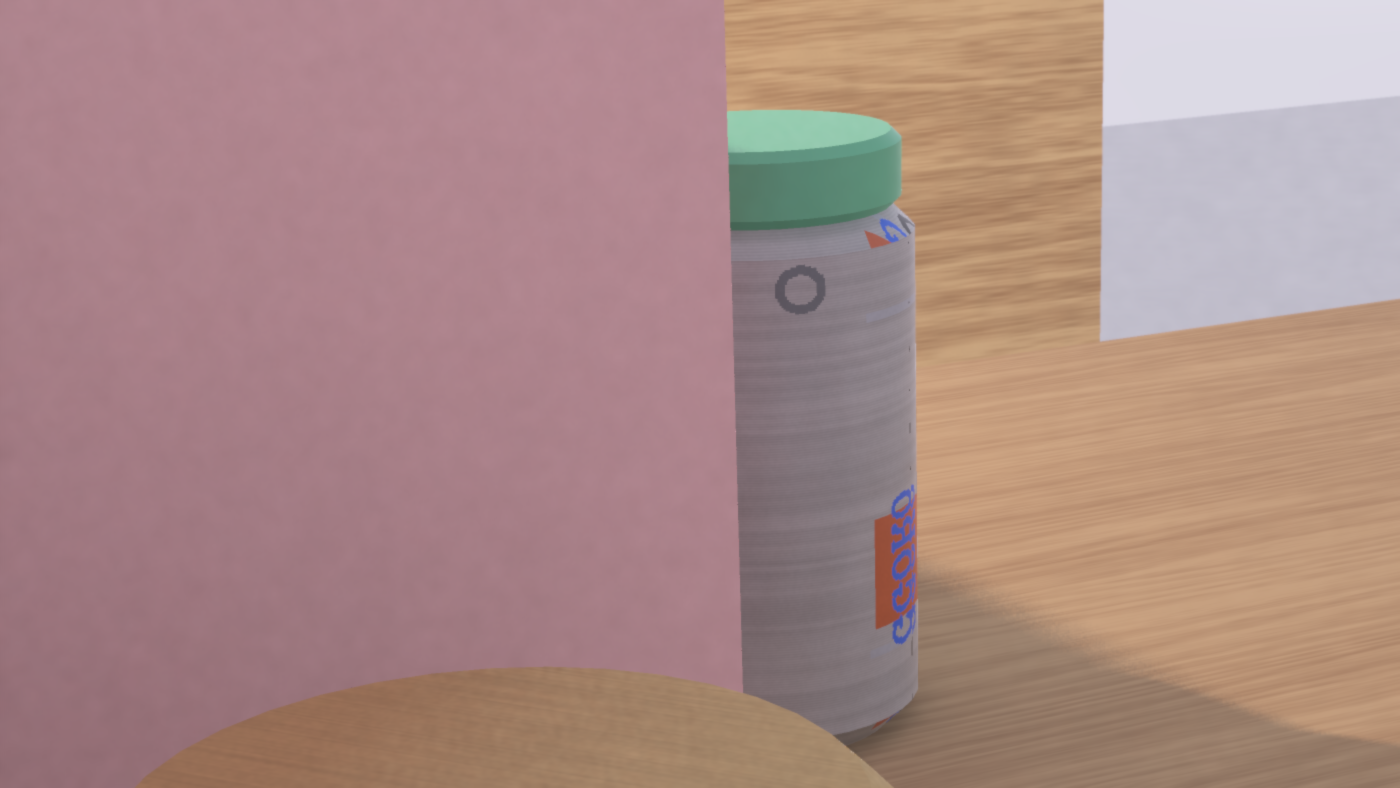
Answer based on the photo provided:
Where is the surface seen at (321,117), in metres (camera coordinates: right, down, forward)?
(-0.045, -0.033, 0.288)

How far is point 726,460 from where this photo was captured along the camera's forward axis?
32.6 centimetres

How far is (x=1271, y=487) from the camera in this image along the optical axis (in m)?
0.66

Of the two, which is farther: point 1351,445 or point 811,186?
point 1351,445

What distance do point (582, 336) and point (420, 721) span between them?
90 mm

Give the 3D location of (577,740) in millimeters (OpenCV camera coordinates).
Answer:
(-11, 32, 225)

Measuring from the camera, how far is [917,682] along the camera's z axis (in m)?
0.51

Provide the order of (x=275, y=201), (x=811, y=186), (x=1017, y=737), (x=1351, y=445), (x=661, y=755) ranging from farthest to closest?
(x=1351, y=445), (x=1017, y=737), (x=811, y=186), (x=275, y=201), (x=661, y=755)

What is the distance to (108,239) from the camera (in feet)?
0.92

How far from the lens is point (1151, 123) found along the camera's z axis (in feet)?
19.29

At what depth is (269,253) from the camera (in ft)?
0.95

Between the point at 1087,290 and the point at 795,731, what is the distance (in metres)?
0.94

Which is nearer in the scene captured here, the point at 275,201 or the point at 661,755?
the point at 661,755

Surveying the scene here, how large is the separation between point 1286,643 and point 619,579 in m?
0.27

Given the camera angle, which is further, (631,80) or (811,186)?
(811,186)

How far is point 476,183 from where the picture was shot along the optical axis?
30.0cm

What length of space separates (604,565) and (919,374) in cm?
47.9

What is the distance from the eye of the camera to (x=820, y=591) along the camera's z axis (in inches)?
18.96

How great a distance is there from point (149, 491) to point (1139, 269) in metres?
4.09

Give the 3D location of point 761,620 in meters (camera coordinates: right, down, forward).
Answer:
(0.012, 0.044, 0.481)

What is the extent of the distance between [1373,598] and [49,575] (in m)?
0.37

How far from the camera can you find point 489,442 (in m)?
0.31

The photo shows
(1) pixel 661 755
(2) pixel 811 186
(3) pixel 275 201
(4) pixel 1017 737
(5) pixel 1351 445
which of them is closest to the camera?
(1) pixel 661 755
